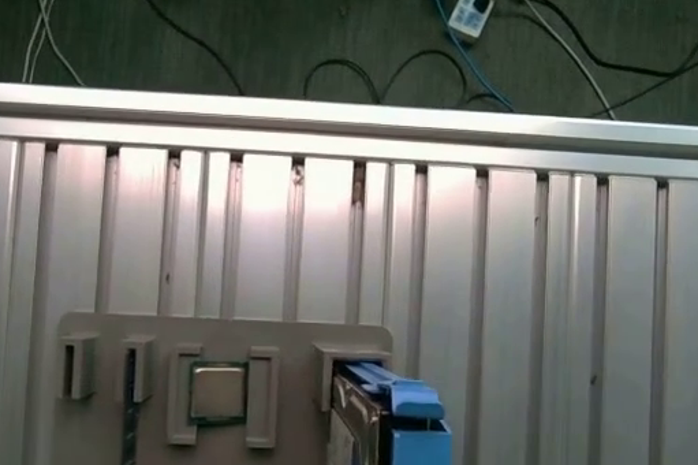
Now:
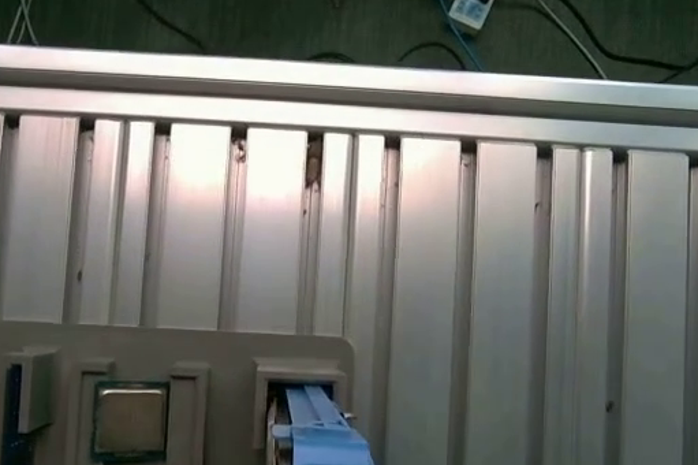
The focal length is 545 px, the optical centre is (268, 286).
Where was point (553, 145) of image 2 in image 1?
[550, 172]
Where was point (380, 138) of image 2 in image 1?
[411, 166]
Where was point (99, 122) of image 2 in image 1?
[184, 153]
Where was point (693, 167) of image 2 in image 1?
[660, 188]
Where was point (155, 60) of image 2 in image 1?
[230, 102]
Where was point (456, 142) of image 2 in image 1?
[472, 169]
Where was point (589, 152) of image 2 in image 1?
[578, 177]
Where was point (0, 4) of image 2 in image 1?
[21, 11]
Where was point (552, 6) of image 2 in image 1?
[546, 16]
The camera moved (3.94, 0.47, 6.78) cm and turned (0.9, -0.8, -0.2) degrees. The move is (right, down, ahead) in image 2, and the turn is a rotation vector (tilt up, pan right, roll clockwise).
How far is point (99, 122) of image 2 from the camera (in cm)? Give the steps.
Same point in image 1: (184, 153)
Lens distortion: small
Without the rotation = (184, 153) rotated by (-0.9, 0.8, 0.2) degrees = (193, 162)
Shift in x = 193 − 99 = 94 px
Pixels from centre = 193 − 268 = -75 px
Depth = (focal length × move right − pixels from centre × move ahead) ÷ shift = (545 × 3.94 − (-75) × 6.78) ÷ 94 = (2147.3 − (-508.5)) ÷ 94 = 2655.8 ÷ 94 = 28.3 cm
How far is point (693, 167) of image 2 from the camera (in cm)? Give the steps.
Same point in image 1: (660, 188)
Lens distortion: small
Without the rotation = (660, 188) rotated by (-0.9, 0.8, 0.2) degrees = (671, 197)
Shift in y = 197 − 167 = 30 px
Pixels from centre = 197 − 286 = -89 px
Depth = (focal length × move down − pixels from centre × move ahead) ÷ shift = (545 × 0.47 − (-89) × 6.78) ÷ 30 = (256.15 − (-603.42)) ÷ 30 = 859.57 ÷ 30 = 28.7 cm
